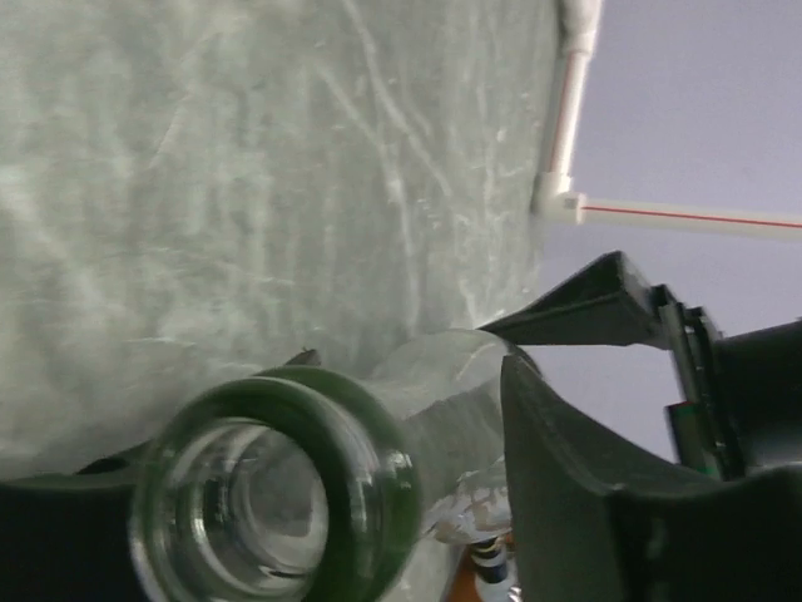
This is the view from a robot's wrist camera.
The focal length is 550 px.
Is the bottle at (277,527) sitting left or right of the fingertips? left
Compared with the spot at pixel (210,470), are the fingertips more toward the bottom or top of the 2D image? top
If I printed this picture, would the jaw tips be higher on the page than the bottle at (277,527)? yes
